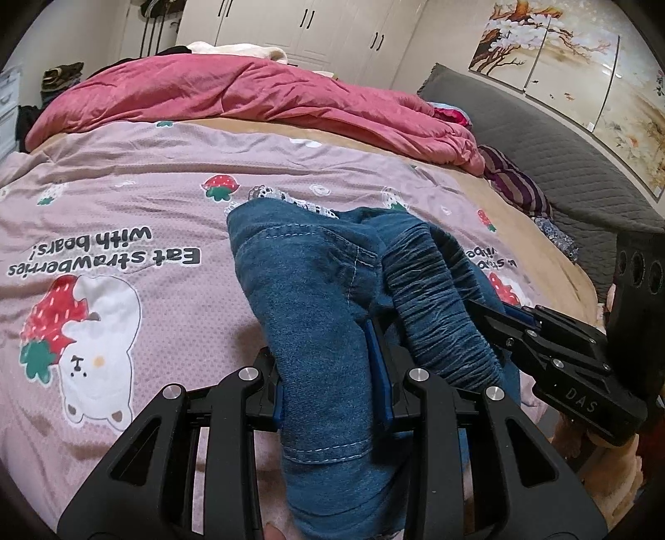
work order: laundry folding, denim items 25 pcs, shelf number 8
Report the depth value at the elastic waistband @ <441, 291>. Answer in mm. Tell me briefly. 126 millimetres.
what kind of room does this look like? a bedroom
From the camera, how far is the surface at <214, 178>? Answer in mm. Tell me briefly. The depth is 335 millimetres.
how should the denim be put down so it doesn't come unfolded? lower it gently and keep the folds together
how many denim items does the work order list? 25 pcs
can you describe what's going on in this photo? black gripper jaws are holding a folded piece of blue denim over a bed. the bed has a pale pink cover with cartoon bears and strawberries, and a darker pink quilt is bunched up across it. behind it are white cabinets, a grey padded headboard and a floral picture on the wall.
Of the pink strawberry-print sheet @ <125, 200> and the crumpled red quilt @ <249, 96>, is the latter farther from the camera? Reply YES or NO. YES
